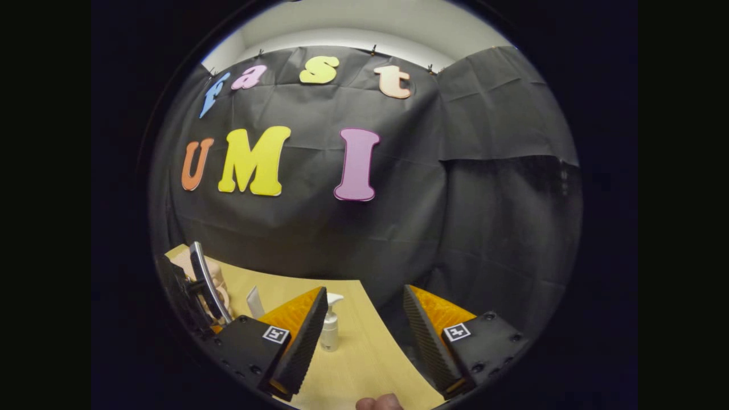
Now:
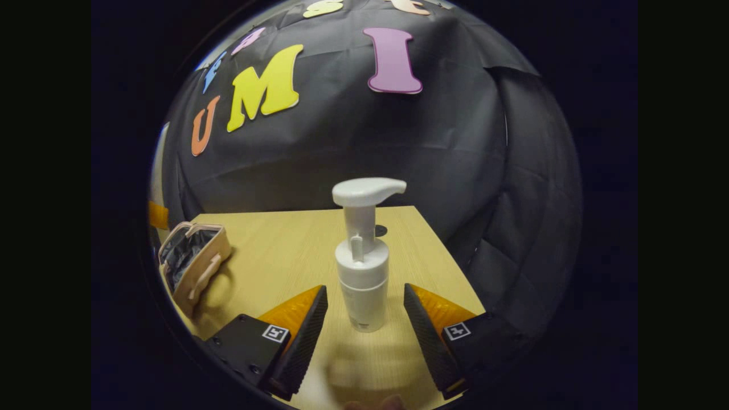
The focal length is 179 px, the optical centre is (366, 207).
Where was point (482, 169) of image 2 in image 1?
[415, 253]
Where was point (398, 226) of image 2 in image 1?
[346, 297]
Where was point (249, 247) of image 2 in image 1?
[241, 296]
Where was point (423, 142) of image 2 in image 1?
[369, 236]
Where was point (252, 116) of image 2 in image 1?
[241, 188]
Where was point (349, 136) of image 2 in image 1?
[316, 229]
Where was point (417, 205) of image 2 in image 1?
[361, 280]
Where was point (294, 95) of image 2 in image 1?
[277, 186]
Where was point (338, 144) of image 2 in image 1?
[308, 234]
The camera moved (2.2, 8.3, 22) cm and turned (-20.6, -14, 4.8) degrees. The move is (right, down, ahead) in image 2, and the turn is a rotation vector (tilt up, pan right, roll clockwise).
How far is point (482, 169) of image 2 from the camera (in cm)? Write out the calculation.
In image 1: (415, 253)
Lens distortion: too large to triangulate
Depth ~ 49.7 cm
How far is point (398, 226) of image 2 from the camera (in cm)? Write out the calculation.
In image 1: (346, 297)
Lens distortion: too large to triangulate
Depth ~ 43.2 cm
